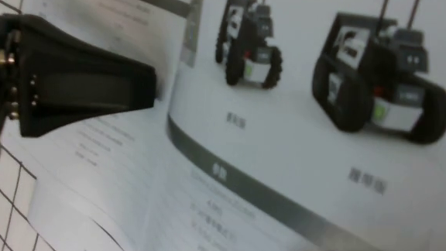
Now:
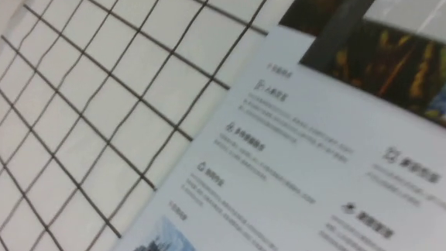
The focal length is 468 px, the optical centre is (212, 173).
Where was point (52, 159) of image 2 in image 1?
out of view
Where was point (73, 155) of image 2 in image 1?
out of view
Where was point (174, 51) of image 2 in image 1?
out of view
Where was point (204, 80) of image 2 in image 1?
out of view
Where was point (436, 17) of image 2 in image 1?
out of view
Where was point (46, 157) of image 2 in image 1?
out of view
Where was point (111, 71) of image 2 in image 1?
out of view
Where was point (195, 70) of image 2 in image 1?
out of view
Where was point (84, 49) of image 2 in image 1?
out of view
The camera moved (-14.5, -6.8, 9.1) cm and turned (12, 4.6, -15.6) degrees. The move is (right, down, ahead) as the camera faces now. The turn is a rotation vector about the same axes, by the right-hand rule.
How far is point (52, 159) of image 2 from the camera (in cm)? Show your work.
In image 1: out of view, so can't triangulate
Depth ≈ 38.5 cm
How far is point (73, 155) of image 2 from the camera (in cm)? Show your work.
In image 1: out of view, so can't triangulate
Depth ≈ 36.7 cm
